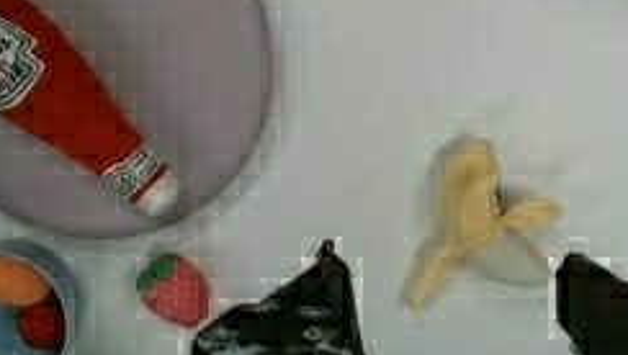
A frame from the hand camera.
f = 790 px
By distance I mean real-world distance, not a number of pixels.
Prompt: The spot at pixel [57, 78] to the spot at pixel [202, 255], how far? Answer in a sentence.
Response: The spot at pixel [57, 78] and the spot at pixel [202, 255] sit about 162mm from each other.

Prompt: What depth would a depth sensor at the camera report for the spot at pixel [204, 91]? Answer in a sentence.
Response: The distance from the camera to the spot at pixel [204, 91] comes out to 577mm.

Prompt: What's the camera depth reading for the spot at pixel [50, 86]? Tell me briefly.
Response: The camera depth at the spot at pixel [50, 86] is 508mm.

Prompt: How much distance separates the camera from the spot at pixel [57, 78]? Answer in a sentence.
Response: Along the camera's viewing axis, the spot at pixel [57, 78] is 509mm out.

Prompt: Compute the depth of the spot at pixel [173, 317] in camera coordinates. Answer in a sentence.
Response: In this image, the depth of the spot at pixel [173, 317] is roughly 555mm.

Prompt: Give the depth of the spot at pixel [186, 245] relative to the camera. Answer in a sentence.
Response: The distance from the camera to the spot at pixel [186, 245] comes out to 576mm.

